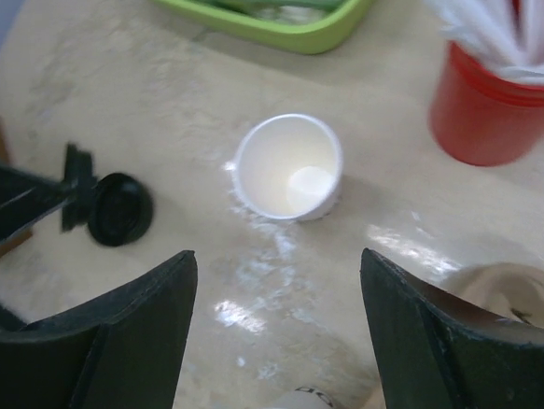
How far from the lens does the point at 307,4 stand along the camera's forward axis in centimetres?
34.6

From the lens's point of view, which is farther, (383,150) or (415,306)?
(383,150)

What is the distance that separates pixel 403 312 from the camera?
0.312ft

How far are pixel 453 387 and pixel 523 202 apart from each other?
33.8 cm

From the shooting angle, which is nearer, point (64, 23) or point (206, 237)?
point (206, 237)

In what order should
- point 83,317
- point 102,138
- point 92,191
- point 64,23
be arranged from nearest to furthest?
point 83,317, point 92,191, point 102,138, point 64,23

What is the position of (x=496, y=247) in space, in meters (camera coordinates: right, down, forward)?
(0.211, 0.041, 0.335)

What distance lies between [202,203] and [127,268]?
0.13 meters

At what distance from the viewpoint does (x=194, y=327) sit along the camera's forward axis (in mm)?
411

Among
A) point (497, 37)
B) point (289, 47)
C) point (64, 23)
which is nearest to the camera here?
point (497, 37)

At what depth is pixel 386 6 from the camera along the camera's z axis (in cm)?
41.4

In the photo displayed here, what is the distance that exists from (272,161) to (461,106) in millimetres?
168

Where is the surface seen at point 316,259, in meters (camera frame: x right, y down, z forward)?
(0.047, 0.058, 0.384)

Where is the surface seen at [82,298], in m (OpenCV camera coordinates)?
(-0.239, 0.119, 0.463)

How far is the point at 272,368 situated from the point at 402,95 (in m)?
0.32

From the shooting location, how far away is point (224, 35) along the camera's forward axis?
47.4 centimetres

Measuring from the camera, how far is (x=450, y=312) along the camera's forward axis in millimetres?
81

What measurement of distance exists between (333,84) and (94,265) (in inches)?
14.47

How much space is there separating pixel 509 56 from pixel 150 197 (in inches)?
15.34

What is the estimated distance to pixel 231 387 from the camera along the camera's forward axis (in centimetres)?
38.6

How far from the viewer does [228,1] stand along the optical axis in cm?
37.5

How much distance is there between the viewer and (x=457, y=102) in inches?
10.85

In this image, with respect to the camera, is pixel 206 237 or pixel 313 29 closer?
pixel 313 29
